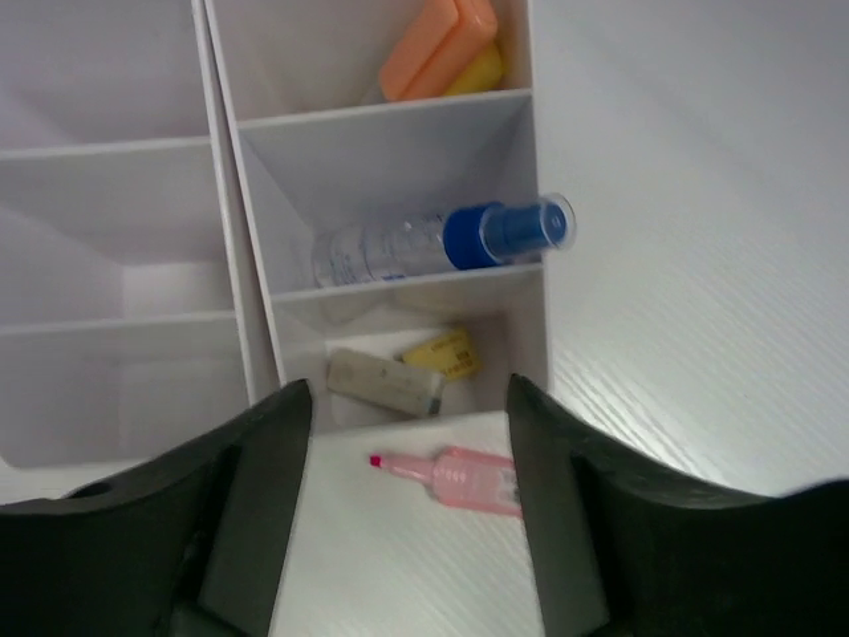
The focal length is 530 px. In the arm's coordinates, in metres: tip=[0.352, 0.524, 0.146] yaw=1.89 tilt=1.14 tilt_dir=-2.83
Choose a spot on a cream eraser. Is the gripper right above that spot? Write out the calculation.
Cream eraser: pixel (395, 385)
Where the gripper would land: (413, 415)
Offset right in the picture ≈ -0.007 m
Offset up in the picture ≈ 0.013 m
Picture right, in the arm's axes = (cos(yaw), sin(yaw)) = (cos(1.89), sin(1.89)) = (-0.314, 0.949)
Picture up, in the arm's axes = (-sin(yaw), cos(yaw)) = (-0.949, -0.314)
Move = offset right × picture right + offset up × picture up = -0.007 × (-0.314, 0.949) + 0.013 × (-0.949, -0.314) = (-0.010, -0.011) m
Target = tip + move = (0.352, 0.524) + (-0.010, -0.011) = (0.342, 0.513) m
Length of the move = √((-0.010)² + (-0.011)²) = 0.015 m
Lined up (within 0.02 m)? 0.015 < 0.02, so yes
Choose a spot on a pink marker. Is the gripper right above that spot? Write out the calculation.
Pink marker: pixel (467, 478)
Where the gripper would land: (413, 415)
Offset right in the picture ≈ 0.025 m
Offset up in the picture ≈ -0.027 m
Picture right, in the arm's axes = (cos(yaw), sin(yaw)) = (cos(1.89), sin(1.89)) = (-0.314, 0.949)
Picture up, in the arm's axes = (-sin(yaw), cos(yaw)) = (-0.949, -0.314)
Move = offset right × picture right + offset up × picture up = 0.025 × (-0.314, 0.949) + (-0.027) × (-0.949, -0.314) = (0.018, 0.032) m
Target = tip + move = (0.352, 0.524) + (0.018, 0.032) = (0.370, 0.556) m
Length of the move = √(0.018² + 0.032²) = 0.037 m
Lined up (within 0.02 m)? 0.037 ≥ 0.02, so no
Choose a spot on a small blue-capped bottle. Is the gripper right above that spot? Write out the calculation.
Small blue-capped bottle: pixel (484, 235)
Where the gripper would land: (413, 415)
Offset right in the picture ≈ 0.025 m
Offset up in the picture ≈ 0.050 m
Picture right, in the arm's axes = (cos(yaw), sin(yaw)) = (cos(1.89), sin(1.89)) = (-0.314, 0.949)
Picture up, in the arm's axes = (-sin(yaw), cos(yaw)) = (-0.949, -0.314)
Move = offset right × picture right + offset up × picture up = 0.025 × (-0.314, 0.949) + 0.050 × (-0.949, -0.314) = (-0.055, 0.008) m
Target = tip + move = (0.352, 0.524) + (-0.055, 0.008) = (0.297, 0.532) m
Length of the move = √((-0.055)² + 0.008²) = 0.056 m
Lined up (within 0.02 m)? 0.056 ≥ 0.02, so no
